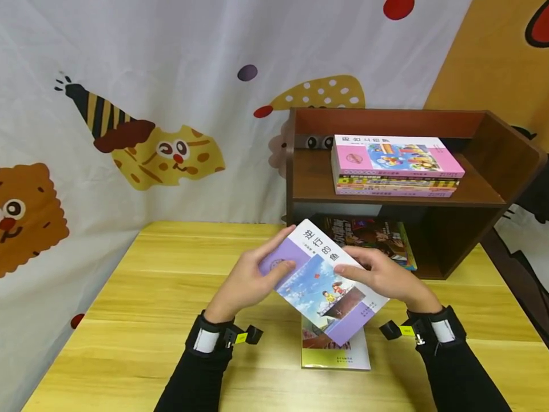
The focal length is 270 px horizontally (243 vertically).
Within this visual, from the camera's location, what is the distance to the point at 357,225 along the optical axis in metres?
0.719

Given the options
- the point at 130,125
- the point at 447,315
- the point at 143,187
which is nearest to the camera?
the point at 447,315

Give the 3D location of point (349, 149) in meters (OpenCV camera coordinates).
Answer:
(0.141, -0.117, 0.496)

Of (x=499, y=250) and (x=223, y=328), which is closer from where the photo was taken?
(x=223, y=328)

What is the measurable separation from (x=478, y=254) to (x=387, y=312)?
1.128 feet

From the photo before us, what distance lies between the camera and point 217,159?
0.651 meters

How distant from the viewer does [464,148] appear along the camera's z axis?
59.7cm

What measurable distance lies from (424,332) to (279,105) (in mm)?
518

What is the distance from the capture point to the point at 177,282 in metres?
0.678

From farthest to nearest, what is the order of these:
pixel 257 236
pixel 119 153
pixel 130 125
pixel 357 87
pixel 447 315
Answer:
pixel 257 236, pixel 119 153, pixel 130 125, pixel 357 87, pixel 447 315

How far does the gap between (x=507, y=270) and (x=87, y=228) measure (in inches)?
41.79

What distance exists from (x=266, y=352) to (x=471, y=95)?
698 mm

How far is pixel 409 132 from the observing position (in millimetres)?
570

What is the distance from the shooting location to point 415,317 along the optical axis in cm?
41.0

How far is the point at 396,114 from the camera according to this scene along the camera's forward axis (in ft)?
1.818

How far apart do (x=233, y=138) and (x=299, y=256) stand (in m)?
0.336

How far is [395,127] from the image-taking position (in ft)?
1.860

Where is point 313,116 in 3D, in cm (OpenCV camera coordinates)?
(8.1, -20.5, 55.2)

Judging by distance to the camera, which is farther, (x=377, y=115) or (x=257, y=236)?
(x=257, y=236)

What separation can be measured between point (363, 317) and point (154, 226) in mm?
652

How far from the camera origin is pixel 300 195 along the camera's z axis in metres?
0.508

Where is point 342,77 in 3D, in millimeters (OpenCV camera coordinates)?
(130, -270, 505)

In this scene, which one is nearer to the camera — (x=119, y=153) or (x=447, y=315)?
(x=447, y=315)
